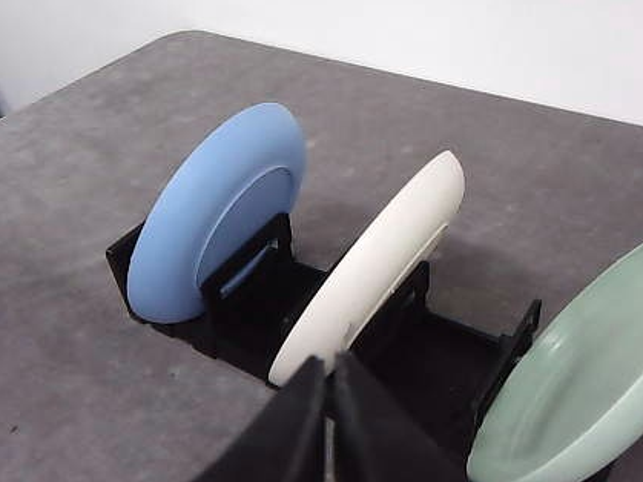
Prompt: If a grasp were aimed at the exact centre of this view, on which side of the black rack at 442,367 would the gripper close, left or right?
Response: left

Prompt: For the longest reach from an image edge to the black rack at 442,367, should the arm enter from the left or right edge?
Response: left

